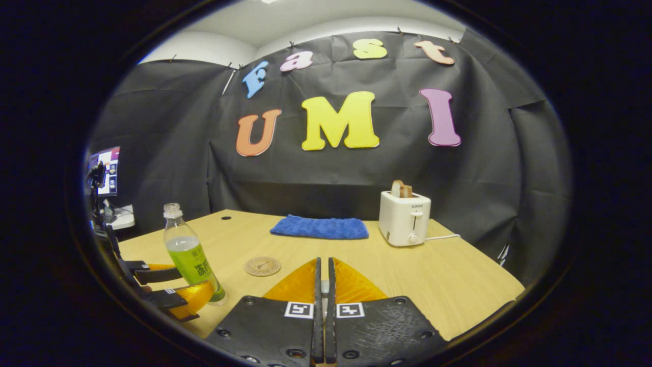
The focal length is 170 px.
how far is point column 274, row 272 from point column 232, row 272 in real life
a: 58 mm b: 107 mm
b
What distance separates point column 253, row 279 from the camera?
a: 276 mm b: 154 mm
a
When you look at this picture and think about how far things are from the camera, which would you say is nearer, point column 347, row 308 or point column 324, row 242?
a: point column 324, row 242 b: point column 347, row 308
b
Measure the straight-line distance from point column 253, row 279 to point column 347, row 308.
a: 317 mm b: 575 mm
a
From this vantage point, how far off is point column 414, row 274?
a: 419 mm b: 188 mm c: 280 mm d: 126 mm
c
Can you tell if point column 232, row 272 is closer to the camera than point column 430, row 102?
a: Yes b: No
a
